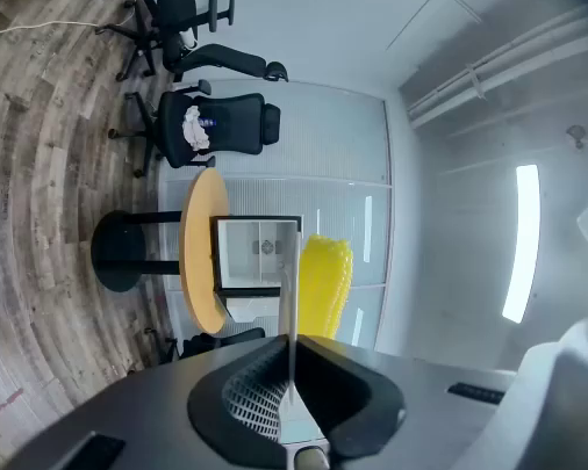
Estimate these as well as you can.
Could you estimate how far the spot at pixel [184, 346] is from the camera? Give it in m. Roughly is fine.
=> Roughly 1.0 m.
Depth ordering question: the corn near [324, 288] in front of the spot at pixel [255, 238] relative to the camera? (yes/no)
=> Yes.
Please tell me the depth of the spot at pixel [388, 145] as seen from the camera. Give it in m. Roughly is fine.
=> Roughly 1.7 m.
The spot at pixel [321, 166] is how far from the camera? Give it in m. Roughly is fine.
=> Roughly 1.6 m.
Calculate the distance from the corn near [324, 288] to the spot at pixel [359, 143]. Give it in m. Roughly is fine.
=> Roughly 1.9 m.
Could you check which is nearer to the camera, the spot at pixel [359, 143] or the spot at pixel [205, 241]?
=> The spot at pixel [205, 241].
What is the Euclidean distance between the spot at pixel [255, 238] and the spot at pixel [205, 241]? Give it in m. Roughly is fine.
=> Roughly 0.4 m.
